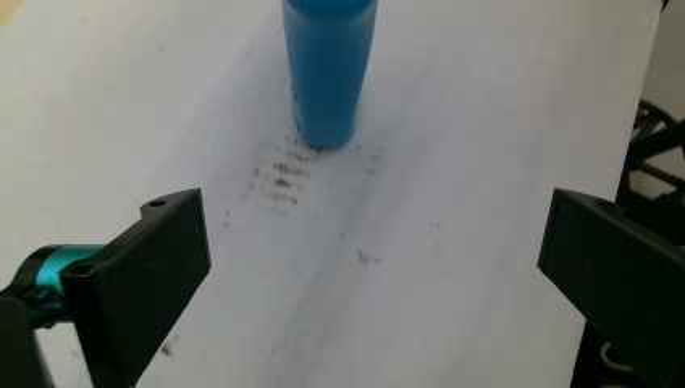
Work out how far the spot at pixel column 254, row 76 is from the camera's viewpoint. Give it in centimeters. approx. 28.3 cm
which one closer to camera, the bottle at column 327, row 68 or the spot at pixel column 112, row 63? the bottle at column 327, row 68
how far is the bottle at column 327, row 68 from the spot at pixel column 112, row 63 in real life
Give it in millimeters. approx. 207 mm
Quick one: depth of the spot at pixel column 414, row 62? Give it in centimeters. approx. 29.3 cm
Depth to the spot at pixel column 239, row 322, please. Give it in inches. approx. 9.3 in
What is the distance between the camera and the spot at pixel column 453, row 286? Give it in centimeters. approx. 25.0 cm
